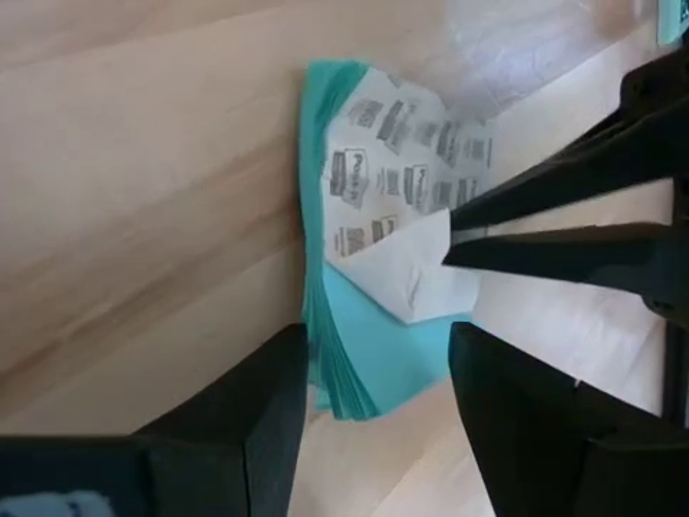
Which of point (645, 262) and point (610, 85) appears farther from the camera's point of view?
point (610, 85)

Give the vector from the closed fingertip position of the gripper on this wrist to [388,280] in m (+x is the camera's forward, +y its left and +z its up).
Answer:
(0.018, -0.004, 0.013)

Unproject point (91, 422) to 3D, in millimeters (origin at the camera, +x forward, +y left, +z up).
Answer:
(80, 45, -29)

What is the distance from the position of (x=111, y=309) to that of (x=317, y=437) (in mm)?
66

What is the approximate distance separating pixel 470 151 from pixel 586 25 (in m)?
0.114

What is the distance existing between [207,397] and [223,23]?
0.068 meters

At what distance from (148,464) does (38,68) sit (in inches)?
2.48

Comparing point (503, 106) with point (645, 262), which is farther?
point (503, 106)

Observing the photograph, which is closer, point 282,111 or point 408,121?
point 282,111

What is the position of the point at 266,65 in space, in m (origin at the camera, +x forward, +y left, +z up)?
(0.095, 0.016, 0.040)

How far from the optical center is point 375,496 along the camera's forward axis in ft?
0.472

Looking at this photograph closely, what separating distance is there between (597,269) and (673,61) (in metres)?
0.056

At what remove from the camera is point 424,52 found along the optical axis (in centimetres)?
13.0

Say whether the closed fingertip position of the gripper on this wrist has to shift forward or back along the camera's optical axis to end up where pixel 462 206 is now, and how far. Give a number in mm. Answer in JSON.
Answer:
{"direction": "forward", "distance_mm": 32}

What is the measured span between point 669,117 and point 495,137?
6.0 cm

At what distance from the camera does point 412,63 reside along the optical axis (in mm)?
127

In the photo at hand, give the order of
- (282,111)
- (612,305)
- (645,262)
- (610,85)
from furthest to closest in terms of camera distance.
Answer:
(612,305), (610,85), (645,262), (282,111)

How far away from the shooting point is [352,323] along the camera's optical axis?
121mm

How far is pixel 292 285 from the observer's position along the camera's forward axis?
0.108 meters

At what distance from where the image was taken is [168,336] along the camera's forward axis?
0.289 ft

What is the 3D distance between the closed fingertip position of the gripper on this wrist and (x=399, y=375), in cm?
3.2

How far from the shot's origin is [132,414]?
8.5 cm

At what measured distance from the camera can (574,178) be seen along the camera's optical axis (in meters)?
0.123

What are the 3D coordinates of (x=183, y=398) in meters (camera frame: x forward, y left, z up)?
(0.092, 0.032, -0.028)

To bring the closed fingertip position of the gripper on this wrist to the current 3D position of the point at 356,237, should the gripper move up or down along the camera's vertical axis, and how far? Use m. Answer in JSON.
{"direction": "up", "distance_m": 0.024}

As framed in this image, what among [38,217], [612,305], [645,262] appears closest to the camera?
[38,217]

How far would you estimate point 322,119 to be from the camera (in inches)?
4.11
